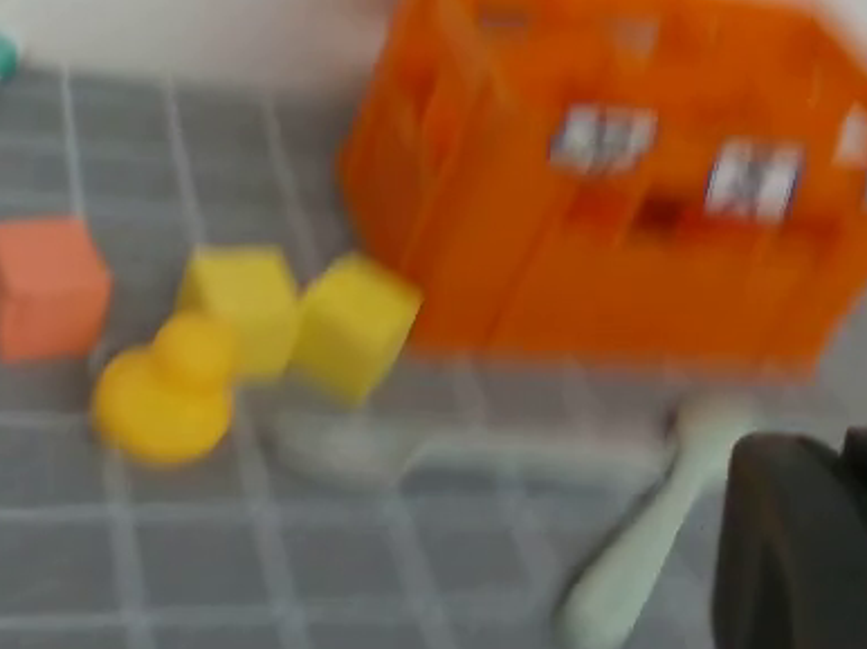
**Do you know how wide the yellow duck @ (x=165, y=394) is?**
From the image, the width of the yellow duck @ (x=165, y=394) is estimated at 1.8 inches.

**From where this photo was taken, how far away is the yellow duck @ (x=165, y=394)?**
In this image, the depth of the yellow duck @ (x=165, y=394) is roughly 18.1 inches.

